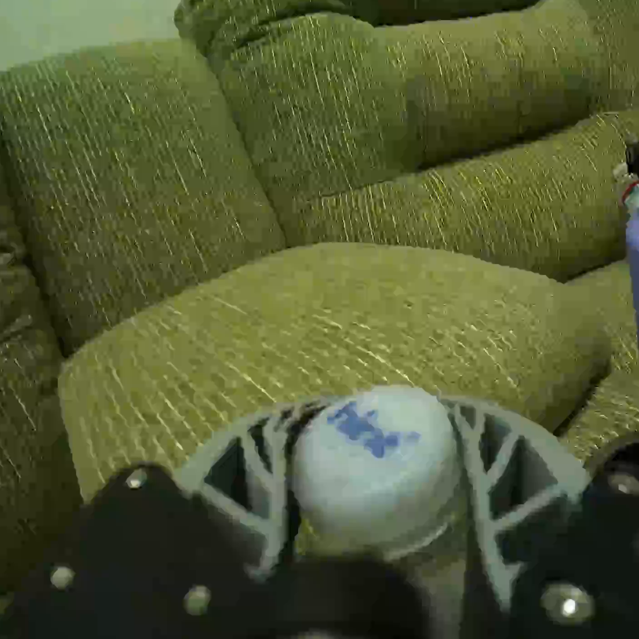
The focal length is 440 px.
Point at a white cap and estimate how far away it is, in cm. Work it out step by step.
Pixel: (375, 458)
Edge pixels: (350, 397), (407, 553)
Size in the image = √((407 - 350)² + (553 - 397)²) = 166 px
True size ≈ 3.7 cm
Depth = focal length · true size / size in the image = 440 · 3.7 / 166 = 9.8 cm
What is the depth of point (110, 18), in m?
0.70
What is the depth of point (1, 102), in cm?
42.6
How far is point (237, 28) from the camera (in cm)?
52.2
